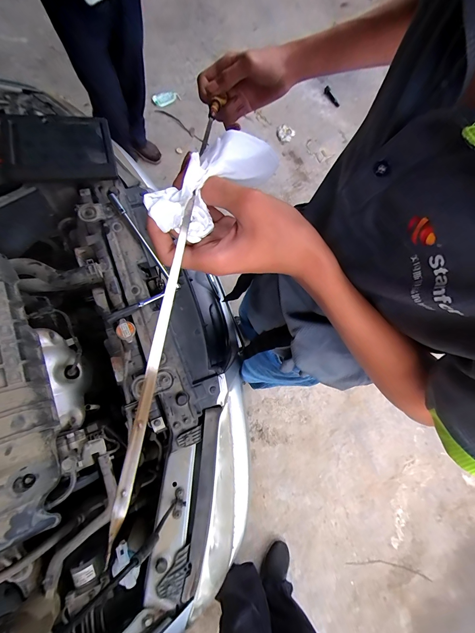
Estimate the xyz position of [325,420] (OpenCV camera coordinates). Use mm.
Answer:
(424, 505, 1339)

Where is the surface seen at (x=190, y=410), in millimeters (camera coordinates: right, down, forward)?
(-114, 227, 664)

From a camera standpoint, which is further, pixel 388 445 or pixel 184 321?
pixel 388 445

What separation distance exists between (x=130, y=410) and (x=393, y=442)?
130.4 cm

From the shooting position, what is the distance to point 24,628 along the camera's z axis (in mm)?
485

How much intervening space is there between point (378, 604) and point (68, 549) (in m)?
1.377

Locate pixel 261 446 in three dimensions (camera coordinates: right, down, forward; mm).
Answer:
(111, 612, 1300)

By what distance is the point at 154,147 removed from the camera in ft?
5.417

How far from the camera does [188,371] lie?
0.723m

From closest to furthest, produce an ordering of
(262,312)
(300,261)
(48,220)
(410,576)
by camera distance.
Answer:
(300,261) < (262,312) < (48,220) < (410,576)

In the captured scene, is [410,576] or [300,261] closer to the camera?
[300,261]

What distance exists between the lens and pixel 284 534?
121.4 centimetres

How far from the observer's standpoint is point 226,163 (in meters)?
0.211

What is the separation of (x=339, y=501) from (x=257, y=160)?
1507 millimetres

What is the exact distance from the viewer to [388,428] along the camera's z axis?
137.6cm

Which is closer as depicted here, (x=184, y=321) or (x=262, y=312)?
(x=262, y=312)

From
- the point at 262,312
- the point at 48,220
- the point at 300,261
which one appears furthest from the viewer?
the point at 48,220

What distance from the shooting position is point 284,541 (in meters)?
1.201

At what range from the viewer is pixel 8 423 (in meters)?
0.544

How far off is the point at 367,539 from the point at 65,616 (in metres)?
1.223

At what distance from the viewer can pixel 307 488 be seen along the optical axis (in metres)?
1.274

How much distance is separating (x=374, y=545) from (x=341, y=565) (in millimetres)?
173

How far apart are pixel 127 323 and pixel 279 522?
3.761 feet
